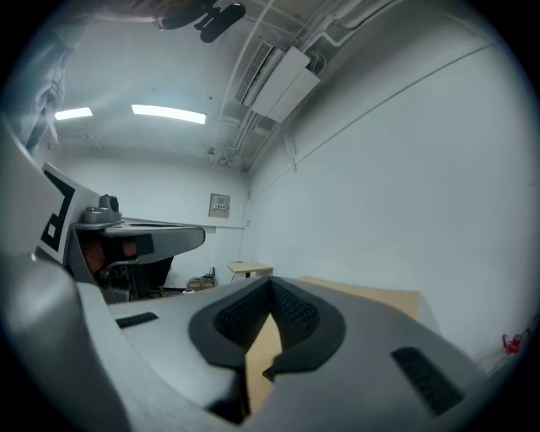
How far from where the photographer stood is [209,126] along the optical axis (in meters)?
2.002

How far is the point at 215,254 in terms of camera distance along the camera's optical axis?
2.536 metres

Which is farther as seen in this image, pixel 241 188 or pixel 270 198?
pixel 241 188

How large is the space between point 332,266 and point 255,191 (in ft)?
6.957

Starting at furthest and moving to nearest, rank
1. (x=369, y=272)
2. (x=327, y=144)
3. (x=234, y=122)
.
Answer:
(x=234, y=122), (x=327, y=144), (x=369, y=272)

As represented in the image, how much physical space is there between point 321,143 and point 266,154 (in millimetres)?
1386

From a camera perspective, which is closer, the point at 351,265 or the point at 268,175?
the point at 351,265

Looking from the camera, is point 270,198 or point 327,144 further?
point 270,198

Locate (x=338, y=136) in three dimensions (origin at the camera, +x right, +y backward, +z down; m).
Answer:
(0.669, -1.050, -0.776)

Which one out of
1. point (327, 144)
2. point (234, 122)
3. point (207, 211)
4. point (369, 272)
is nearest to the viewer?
point (369, 272)

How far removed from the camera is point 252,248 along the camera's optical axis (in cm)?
248.8

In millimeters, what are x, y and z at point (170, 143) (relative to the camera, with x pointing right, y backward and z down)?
(-2200, -2134, -1574)

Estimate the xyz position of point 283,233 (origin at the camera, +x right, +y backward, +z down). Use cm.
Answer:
(17.6, -167.8, 24.5)

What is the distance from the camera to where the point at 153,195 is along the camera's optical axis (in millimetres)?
2122

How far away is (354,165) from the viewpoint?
2.999ft

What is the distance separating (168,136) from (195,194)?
1400 millimetres

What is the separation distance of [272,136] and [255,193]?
3.948 ft

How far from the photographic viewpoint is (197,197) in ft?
8.474

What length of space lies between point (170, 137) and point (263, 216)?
258.0 centimetres

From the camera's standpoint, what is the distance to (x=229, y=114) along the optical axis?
5.922ft

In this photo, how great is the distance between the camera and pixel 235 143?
2356 millimetres

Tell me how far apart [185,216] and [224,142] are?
1774 millimetres

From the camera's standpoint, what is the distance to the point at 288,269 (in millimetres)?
1523
